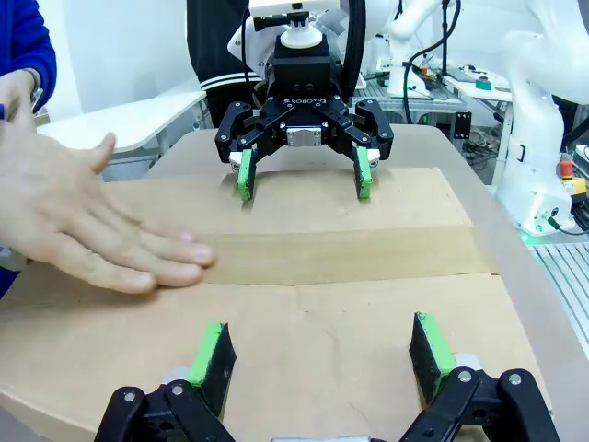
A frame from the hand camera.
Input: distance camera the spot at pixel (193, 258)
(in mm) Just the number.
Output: 231
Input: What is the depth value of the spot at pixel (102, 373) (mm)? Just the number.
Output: 142
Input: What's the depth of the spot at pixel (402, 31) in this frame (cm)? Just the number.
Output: 109.2
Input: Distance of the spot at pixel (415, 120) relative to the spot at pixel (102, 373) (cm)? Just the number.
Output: 131.2
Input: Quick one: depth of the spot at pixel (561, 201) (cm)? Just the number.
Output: 45.9
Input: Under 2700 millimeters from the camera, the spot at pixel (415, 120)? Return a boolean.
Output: True
